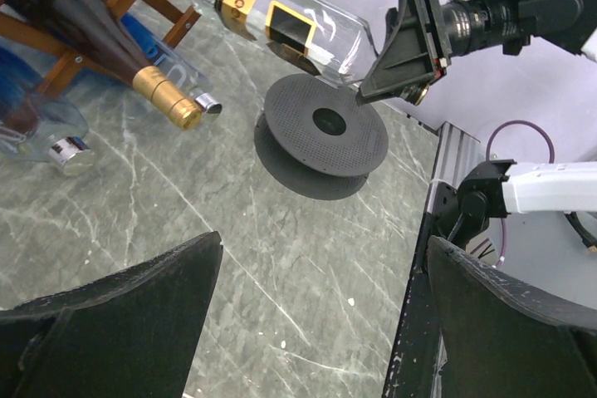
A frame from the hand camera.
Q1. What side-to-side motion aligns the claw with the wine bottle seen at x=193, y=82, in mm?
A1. left 171 mm

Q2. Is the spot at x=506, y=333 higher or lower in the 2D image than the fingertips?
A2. lower

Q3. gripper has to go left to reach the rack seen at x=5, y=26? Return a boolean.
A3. true

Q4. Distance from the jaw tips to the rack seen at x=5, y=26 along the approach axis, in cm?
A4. 24.4 cm

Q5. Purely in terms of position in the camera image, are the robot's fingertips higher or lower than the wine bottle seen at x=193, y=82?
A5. lower

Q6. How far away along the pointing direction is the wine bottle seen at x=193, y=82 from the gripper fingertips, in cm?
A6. 29.9 cm

